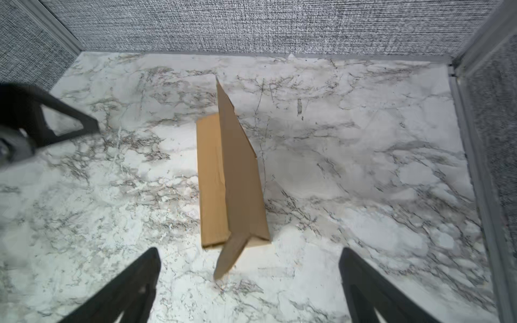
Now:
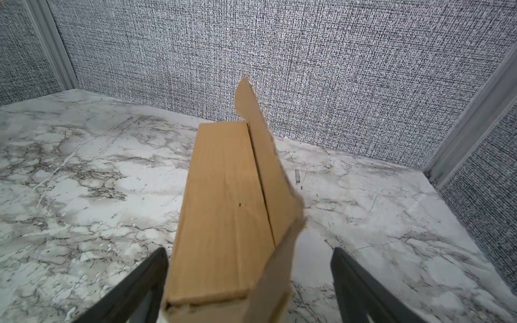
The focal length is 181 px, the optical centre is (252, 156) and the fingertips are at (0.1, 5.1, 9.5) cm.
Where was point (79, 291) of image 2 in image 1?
[170, 216]
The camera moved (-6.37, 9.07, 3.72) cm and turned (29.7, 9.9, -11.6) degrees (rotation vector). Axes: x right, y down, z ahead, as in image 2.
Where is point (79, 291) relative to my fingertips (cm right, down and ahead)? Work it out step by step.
Same point in image 1: (170, 216)
Lens distortion: small
Corrected for the turn = (170, 216) rotated by (-29.7, -9.9, 11.6) degrees = (53, 340)
Disparity in y = 340 − 291 = 49 px
Pixels from centre = 340 − 156 = 184 px
Depth = (focal length × move down − pixels from centre × move ahead) ÷ disparity = (181 × 9.07 − 184 × 3.72) ÷ 49 = (1641.67 − 684.48) ÷ 49 = 957.19 ÷ 49 = 19.5 cm
Right of the camera ≈ -18.6 cm
Down from the camera ≈ 13.6 cm
Offset = (right, down, depth) − fingertips = (-18.6, 13.6, 19.5) − (0.1, 5.1, 9.5) = (-18.7, 8.5, 10.0) cm
Is that point where the fingertips would close? no
